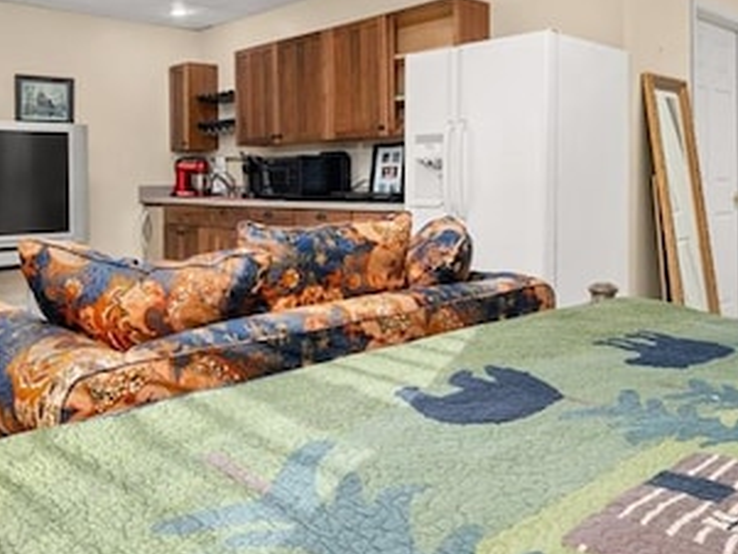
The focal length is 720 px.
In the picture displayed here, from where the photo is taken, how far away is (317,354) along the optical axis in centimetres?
151

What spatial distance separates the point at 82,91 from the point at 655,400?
5.56 m

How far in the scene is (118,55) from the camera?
5873mm

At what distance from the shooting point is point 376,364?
4.57 feet

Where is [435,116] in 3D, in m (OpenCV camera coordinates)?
(0.35, -0.88, 3.91)

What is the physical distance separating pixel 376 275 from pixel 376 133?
9.84ft

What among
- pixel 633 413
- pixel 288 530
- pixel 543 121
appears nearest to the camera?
pixel 288 530

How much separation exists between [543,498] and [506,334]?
82 centimetres

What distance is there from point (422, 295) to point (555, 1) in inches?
117

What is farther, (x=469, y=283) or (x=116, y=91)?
(x=116, y=91)

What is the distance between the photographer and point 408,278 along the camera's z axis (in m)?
1.97

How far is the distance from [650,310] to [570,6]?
260cm

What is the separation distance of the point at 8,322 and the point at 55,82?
15.2 ft

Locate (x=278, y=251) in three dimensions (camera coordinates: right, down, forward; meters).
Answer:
(-0.21, -0.06, 1.63)

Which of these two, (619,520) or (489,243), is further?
(489,243)

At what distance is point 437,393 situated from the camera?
1.24 m

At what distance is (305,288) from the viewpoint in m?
1.68

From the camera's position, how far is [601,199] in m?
3.87

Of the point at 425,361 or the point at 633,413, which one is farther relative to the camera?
the point at 425,361

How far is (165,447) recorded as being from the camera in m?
0.96

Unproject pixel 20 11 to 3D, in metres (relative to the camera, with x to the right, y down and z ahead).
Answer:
(-2.75, -2.09, 5.22)

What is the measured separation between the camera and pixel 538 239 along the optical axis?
354 centimetres

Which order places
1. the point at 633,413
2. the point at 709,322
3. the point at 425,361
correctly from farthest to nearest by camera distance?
the point at 709,322 > the point at 425,361 > the point at 633,413
